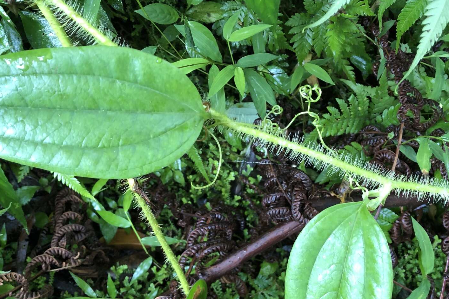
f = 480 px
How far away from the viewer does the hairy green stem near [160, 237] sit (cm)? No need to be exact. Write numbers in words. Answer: twenty-four centimetres
